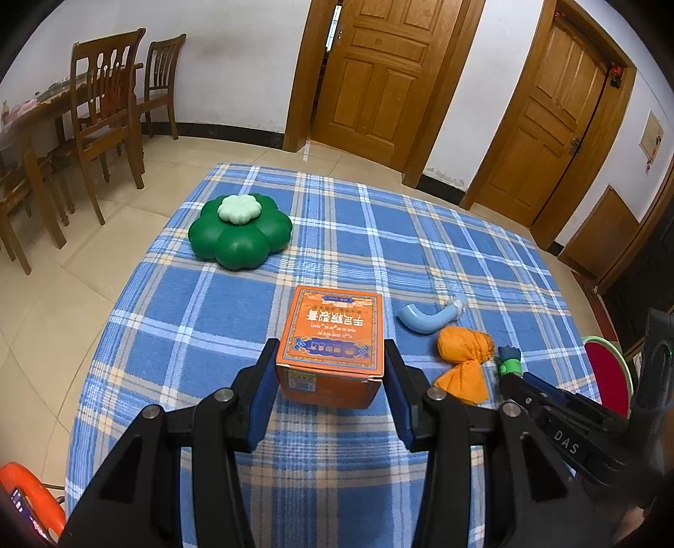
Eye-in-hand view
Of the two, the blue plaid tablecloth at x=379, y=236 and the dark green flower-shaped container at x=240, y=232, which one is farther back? the blue plaid tablecloth
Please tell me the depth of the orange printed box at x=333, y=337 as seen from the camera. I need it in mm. approximately 109 millimeters
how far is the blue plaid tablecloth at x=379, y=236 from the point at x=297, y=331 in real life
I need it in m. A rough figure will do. approximately 0.20 meters
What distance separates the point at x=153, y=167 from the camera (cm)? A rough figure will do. approximately 130 centimeters
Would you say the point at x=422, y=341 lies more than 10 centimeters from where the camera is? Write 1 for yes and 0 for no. 1
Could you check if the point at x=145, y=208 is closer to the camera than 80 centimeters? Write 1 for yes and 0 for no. 0
